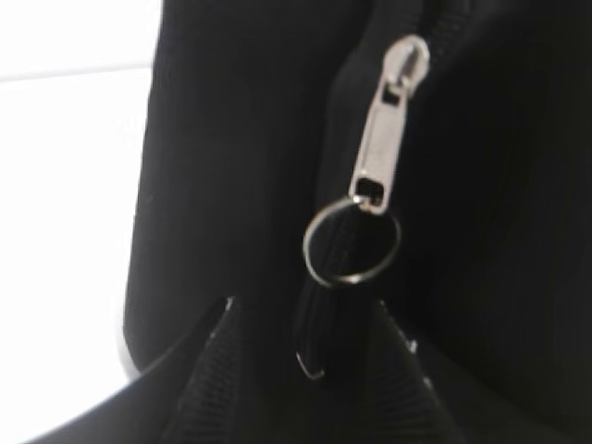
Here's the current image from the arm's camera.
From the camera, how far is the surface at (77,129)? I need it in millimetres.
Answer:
Roughly 355 millimetres from the viewpoint.
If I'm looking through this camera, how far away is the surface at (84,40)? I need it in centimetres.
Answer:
Roughly 43.0 centimetres.
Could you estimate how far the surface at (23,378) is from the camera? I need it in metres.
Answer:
0.191 metres, roughly.
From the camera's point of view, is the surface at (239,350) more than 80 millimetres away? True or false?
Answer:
true
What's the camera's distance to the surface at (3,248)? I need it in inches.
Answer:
I'd say 9.8 inches.
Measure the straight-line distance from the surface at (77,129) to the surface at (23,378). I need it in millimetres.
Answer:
About 218 millimetres, straight-line.
